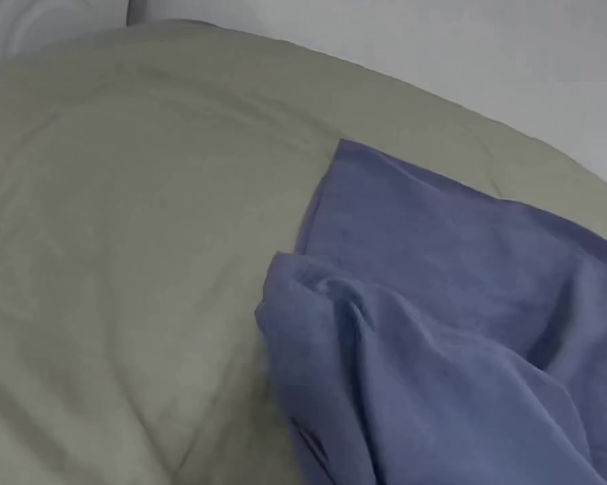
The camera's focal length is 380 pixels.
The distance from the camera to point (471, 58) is 80.5 centimeters.
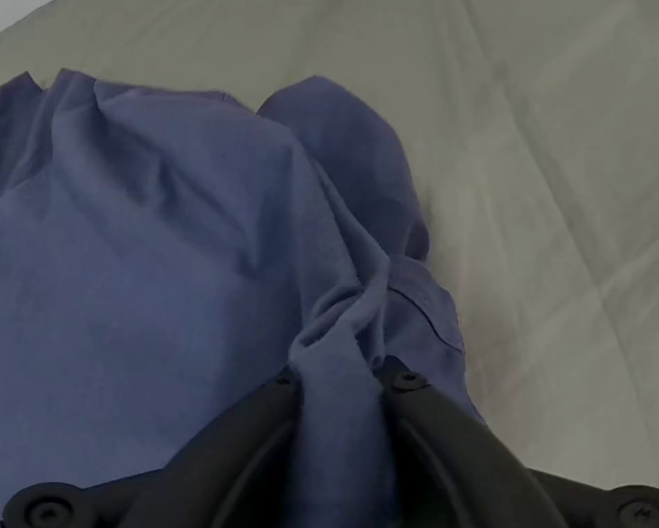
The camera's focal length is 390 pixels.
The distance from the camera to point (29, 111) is 22.4 centimeters.
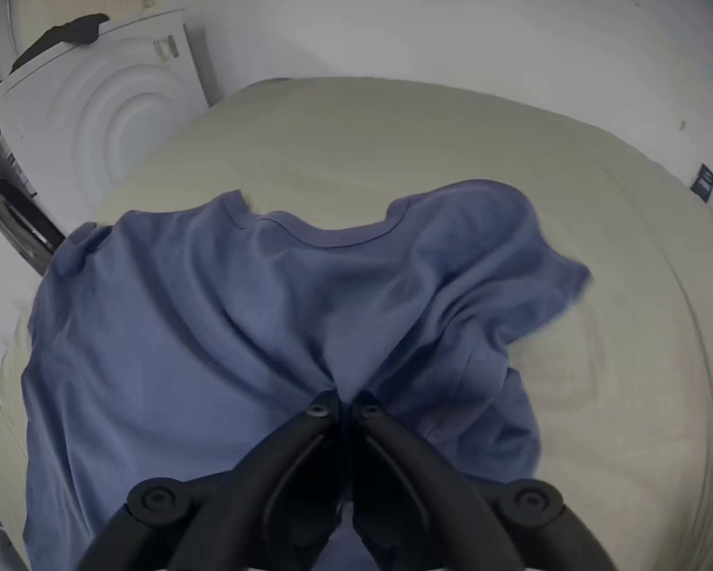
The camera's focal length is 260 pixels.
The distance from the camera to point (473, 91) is 52.9 centimeters.
